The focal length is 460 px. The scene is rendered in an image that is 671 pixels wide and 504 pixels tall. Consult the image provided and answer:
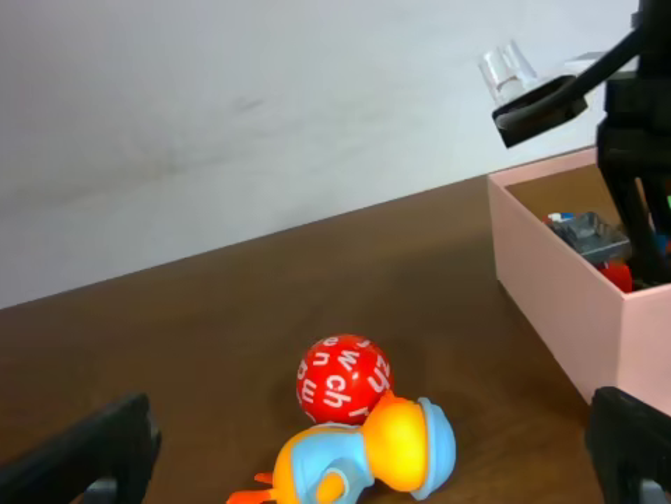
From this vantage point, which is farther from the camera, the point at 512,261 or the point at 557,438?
the point at 512,261

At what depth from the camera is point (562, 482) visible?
0.235 metres

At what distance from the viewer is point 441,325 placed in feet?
1.233

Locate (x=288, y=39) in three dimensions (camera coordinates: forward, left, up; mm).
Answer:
(544, 54, 251)

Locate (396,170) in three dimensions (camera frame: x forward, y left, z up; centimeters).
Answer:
(62.4, -8.5, 11.3)

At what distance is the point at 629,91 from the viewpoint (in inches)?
7.08

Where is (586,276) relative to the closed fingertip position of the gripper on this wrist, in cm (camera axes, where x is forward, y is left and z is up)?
(13.8, -12.8, 2.1)

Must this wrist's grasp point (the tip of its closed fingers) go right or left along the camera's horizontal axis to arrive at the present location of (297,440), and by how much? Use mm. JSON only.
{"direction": "left", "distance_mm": 28}

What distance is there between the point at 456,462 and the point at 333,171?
1.413 ft

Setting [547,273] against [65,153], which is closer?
[547,273]

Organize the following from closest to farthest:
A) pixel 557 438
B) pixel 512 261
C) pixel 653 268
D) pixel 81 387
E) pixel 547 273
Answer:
pixel 653 268 < pixel 557 438 < pixel 547 273 < pixel 512 261 < pixel 81 387

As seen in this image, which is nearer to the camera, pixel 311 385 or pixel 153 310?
pixel 311 385

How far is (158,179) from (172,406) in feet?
1.063

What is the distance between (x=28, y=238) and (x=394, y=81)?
51.3 centimetres

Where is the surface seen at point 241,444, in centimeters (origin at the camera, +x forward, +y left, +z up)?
(32.5, 6.6, -13.5)

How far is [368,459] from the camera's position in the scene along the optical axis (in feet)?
0.790

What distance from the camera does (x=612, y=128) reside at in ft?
0.616

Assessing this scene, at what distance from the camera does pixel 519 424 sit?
0.273m

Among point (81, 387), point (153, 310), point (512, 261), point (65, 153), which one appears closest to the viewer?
point (512, 261)

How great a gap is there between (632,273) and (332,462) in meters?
0.215

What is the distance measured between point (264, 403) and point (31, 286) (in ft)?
1.534

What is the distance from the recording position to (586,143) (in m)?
0.635

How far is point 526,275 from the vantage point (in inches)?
12.91

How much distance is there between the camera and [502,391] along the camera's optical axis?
0.980ft

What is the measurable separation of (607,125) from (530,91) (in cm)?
4.5

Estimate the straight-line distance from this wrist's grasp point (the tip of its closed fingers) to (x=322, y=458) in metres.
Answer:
0.157

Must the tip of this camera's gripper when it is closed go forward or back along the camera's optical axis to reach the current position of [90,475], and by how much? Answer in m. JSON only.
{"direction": "back", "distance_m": 0.017}
